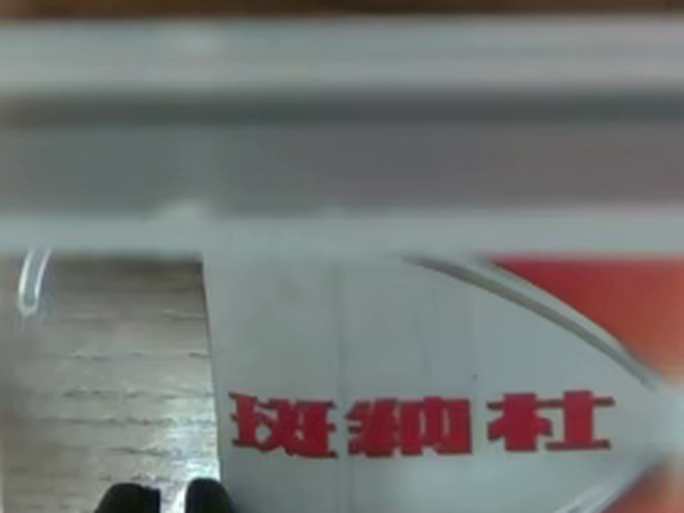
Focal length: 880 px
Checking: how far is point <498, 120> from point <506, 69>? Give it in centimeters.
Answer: About 1.0 centimeters.
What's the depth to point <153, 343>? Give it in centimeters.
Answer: About 12.5 centimeters.
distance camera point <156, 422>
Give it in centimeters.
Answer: About 12.8 centimeters.
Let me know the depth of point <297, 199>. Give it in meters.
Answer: About 0.131 meters.
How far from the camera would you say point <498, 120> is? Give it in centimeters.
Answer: About 13.4 centimeters.
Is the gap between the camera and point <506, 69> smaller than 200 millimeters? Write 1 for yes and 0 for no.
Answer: 1
